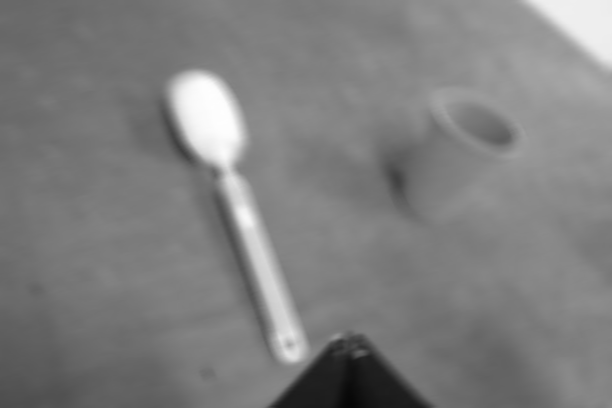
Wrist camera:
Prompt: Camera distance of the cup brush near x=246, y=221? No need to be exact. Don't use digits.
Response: Four hundred sixteen millimetres

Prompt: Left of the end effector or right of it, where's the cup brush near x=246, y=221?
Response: Left

